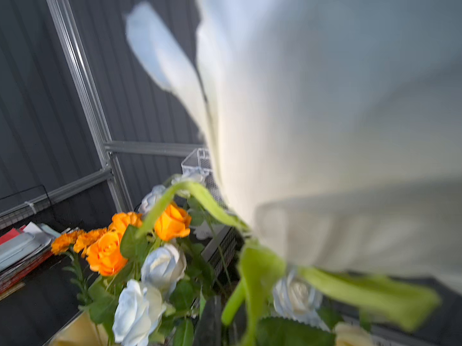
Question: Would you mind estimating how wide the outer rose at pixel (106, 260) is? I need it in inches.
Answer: 2.0 inches.

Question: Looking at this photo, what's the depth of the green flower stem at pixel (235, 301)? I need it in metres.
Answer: 0.088 metres.

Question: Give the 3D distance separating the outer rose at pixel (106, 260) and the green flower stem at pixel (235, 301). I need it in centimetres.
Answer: 30.5 centimetres.

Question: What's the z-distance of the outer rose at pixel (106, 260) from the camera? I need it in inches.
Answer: 12.7 inches.

